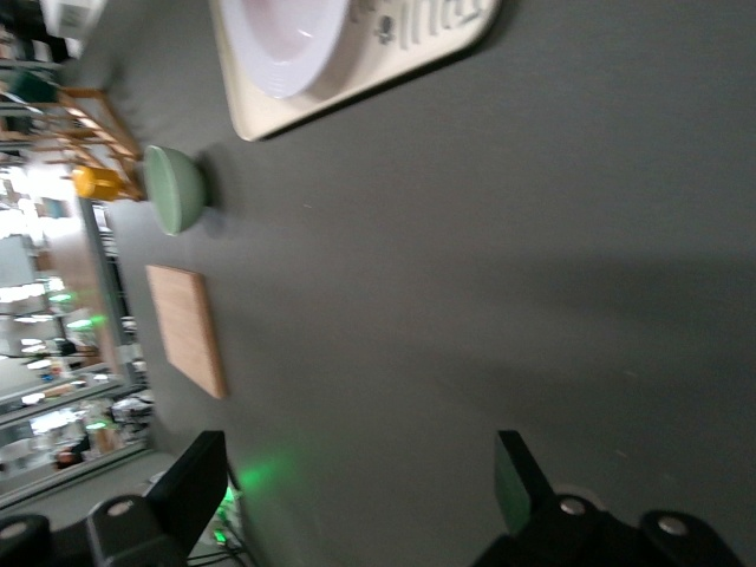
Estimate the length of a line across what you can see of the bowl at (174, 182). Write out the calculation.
Actual span ≈ 11.9 cm
Edge pixels: (169, 148), (183, 231)
Span in the image = √((183 − 169)² + (231 − 148)²) = 84 px
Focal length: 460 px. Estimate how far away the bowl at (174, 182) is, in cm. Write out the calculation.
Distance = focal length × actual span / span in the image = 460 × 11.9 / 84 = 65.2 cm
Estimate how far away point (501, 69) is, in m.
0.276
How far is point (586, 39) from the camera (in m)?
0.235
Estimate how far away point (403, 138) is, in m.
0.352
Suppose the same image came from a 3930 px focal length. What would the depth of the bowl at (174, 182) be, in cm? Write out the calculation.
Distance = focal length × actual span / span in the image = 3930 × 11.9 / 84 = 556.8 cm
